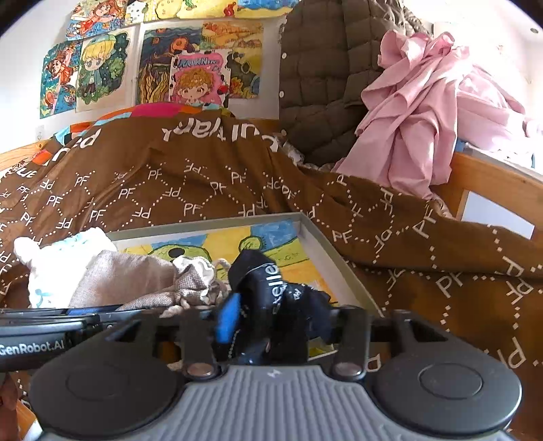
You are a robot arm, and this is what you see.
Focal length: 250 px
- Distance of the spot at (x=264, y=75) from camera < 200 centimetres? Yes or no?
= yes
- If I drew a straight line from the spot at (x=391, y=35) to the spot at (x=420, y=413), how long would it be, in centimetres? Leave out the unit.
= 61.9
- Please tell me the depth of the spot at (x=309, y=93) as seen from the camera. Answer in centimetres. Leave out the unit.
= 65.4
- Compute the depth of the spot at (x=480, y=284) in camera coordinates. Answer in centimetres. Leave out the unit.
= 17.3
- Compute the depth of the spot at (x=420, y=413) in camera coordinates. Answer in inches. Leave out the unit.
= 1.4
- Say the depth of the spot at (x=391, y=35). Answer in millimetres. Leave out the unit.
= 370
